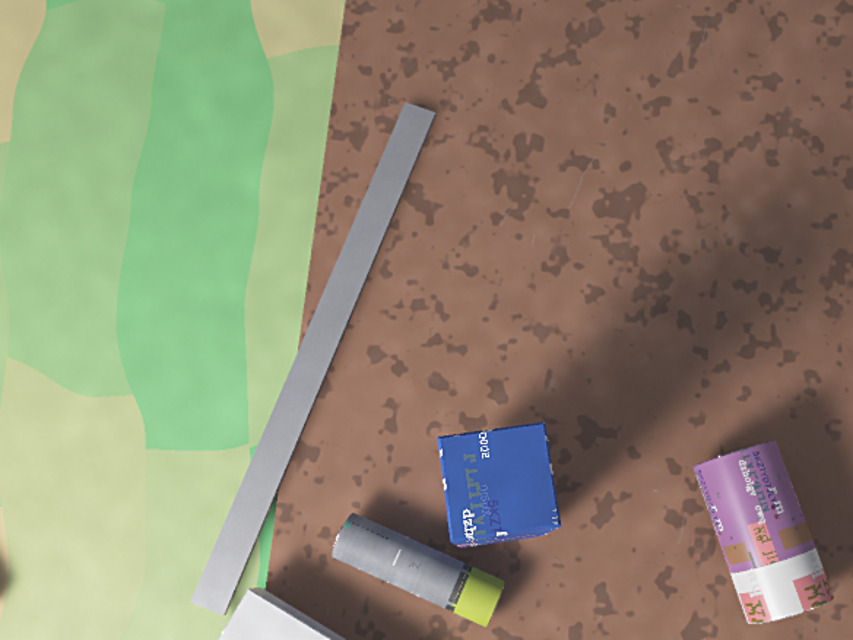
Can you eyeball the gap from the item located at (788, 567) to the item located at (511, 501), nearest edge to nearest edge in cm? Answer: 6.1 centimetres
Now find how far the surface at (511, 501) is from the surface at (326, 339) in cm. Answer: 15.2 centimetres
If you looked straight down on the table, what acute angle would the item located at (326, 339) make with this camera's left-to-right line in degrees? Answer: 68 degrees
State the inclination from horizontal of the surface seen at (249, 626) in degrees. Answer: 0 degrees
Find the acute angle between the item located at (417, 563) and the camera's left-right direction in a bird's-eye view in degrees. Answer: 24 degrees
